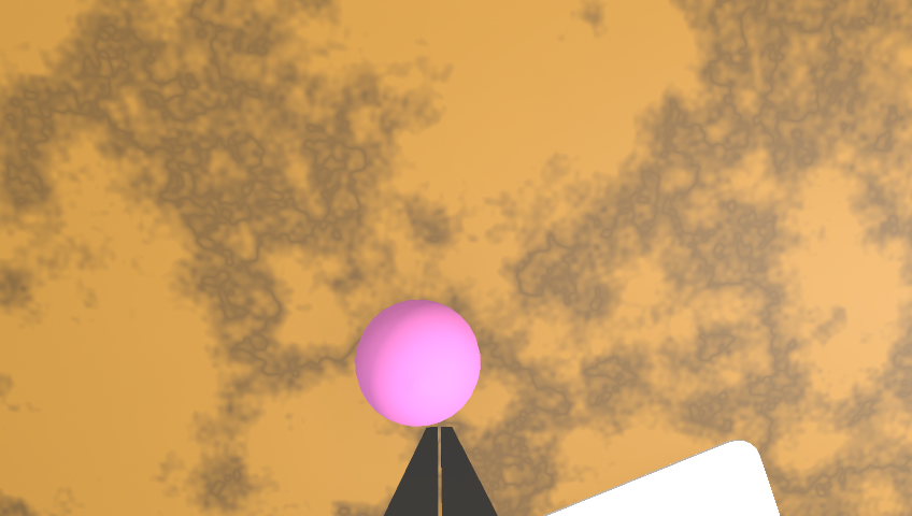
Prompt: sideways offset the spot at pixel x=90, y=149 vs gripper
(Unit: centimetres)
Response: left: 12.2 cm

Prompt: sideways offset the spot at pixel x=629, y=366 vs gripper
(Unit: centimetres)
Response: right: 7.5 cm

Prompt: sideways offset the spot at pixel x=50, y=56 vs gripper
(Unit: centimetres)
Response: left: 13.3 cm

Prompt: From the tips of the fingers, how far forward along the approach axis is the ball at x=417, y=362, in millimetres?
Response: approx. 23 mm

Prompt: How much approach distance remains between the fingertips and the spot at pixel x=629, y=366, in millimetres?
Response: approx. 66 mm

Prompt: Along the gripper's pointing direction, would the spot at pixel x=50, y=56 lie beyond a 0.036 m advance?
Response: yes

